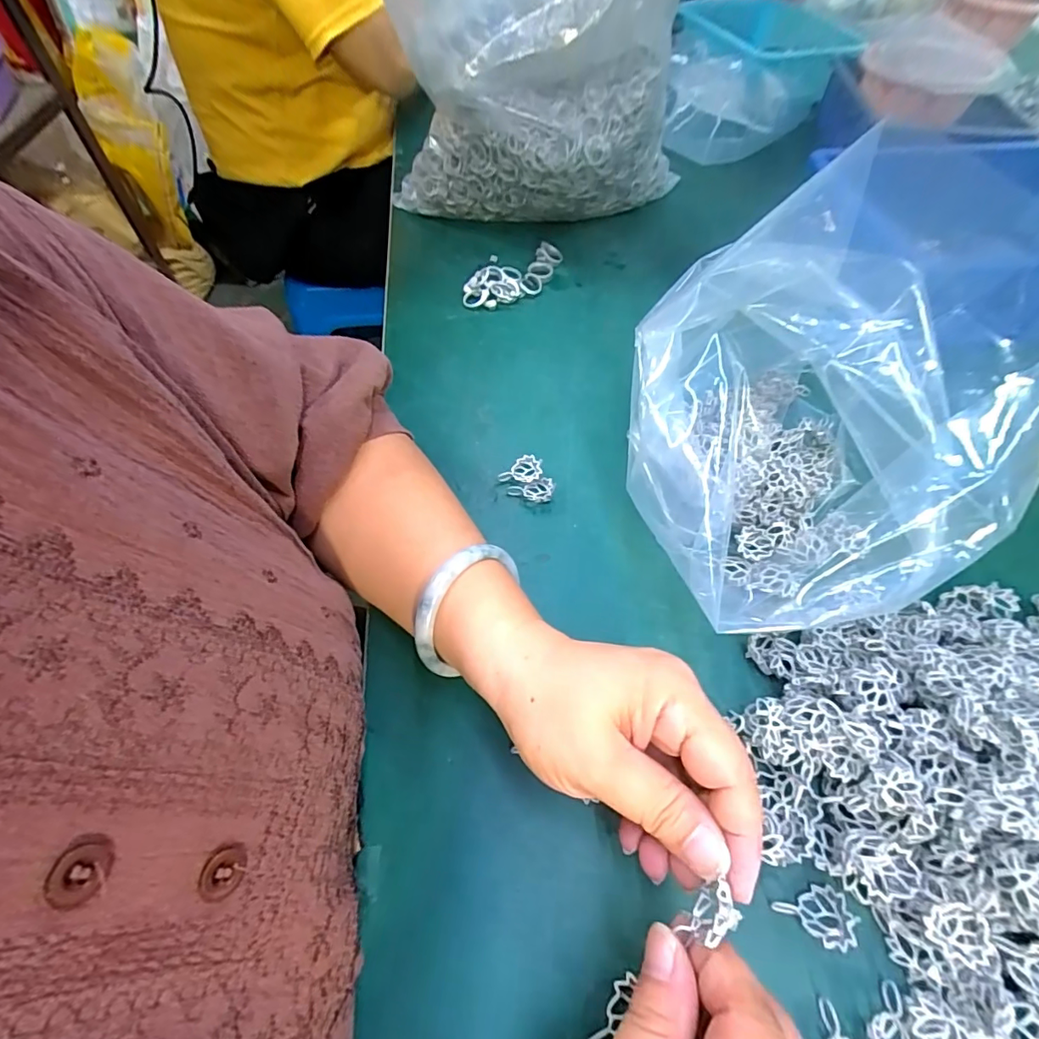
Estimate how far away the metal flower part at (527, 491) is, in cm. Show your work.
Edge pixels: (507, 494), (554, 484)
Physical size ~ 3.3 cm
Size in the image = sqrt((554 - 507)**2 + (494 - 484)**2) = 48 px
Focal length ~ 500 px
Depth = focal length * physical size / size in the image = 500 * 3.3 / 48 = 34.4 cm
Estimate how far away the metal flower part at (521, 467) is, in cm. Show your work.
Edge pixels: (499, 475), (543, 474)
Physical size ~ 3.1 cm
Size in the image = sqrt((543 - 499)**2 + (475 - 474)**2) = 44 px
Depth = focal length * physical size / size in the image = 500 * 3.1 / 44 = 35.2 cm
